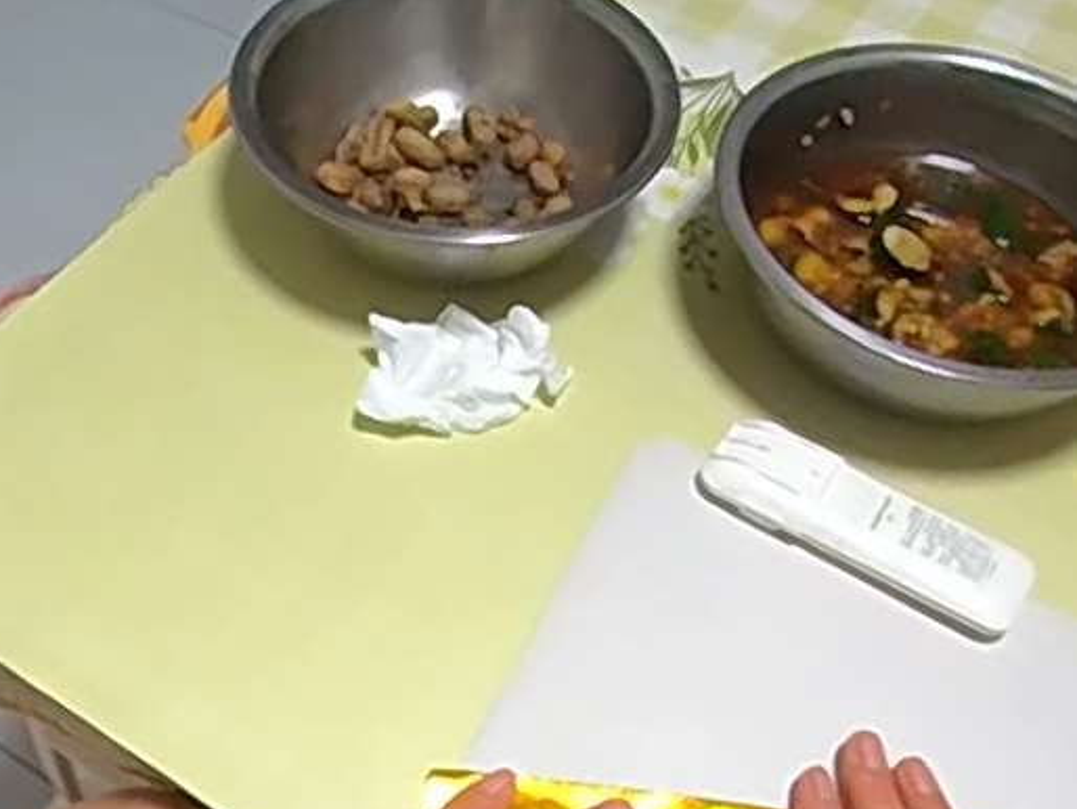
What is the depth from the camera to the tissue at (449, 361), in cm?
52.9
